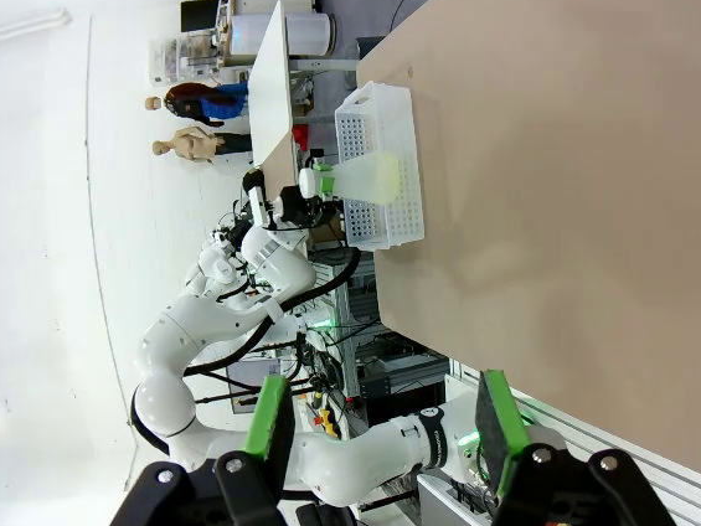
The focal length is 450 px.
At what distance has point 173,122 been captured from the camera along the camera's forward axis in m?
3.687

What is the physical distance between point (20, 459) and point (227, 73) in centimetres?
413.9

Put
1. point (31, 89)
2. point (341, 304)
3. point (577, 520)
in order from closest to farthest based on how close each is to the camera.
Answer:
point (577, 520)
point (341, 304)
point (31, 89)

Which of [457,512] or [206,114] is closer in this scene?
[457,512]

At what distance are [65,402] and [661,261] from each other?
14.247 ft

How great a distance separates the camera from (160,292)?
3718 millimetres

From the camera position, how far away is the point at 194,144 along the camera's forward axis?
12.326ft

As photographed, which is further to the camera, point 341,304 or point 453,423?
point 341,304

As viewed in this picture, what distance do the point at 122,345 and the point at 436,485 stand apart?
11.112 ft

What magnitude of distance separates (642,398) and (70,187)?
13.497 ft

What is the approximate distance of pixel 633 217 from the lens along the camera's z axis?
36.8 cm

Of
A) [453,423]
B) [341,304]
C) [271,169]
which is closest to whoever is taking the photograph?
[453,423]

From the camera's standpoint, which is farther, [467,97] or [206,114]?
[206,114]

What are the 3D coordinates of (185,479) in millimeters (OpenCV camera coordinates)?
(-41, 53, 98)

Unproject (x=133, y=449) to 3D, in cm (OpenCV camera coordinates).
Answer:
(-203.1, 170.9, 362.1)

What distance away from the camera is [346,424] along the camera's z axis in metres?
1.812

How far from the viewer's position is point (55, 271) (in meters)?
3.331

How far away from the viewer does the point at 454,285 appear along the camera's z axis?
698 millimetres

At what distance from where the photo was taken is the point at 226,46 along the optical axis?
10.827 ft

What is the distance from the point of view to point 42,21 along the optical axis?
3047 millimetres

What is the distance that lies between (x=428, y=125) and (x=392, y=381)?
1.544 m

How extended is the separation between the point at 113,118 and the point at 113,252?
1178 millimetres

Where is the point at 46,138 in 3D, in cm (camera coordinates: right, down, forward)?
(-266.7, -111.0, 324.2)
